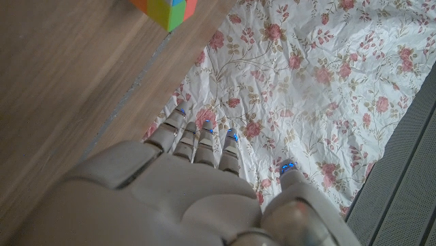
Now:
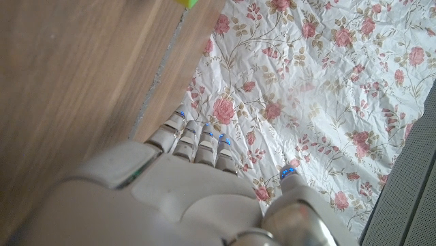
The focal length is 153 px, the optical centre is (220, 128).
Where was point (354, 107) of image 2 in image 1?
[326, 140]
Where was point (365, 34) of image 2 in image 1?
[342, 77]
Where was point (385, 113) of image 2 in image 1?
[352, 150]
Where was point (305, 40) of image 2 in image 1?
[290, 71]
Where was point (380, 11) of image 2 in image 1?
[356, 59]
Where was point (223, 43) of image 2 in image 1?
[215, 57]
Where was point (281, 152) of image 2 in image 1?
[255, 170]
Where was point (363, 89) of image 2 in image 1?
[335, 124]
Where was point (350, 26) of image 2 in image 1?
[330, 67]
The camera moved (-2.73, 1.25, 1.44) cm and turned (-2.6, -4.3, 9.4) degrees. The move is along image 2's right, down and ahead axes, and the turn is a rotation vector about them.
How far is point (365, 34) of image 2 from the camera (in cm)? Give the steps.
In image 1: (342, 77)
Lens distortion: small, but non-square pixels can throw off triangulation
Depth: about 52.5 cm
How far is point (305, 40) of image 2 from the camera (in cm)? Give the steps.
In image 1: (290, 71)
Lens distortion: small, but non-square pixels can throw off triangulation
Depth: about 52.6 cm
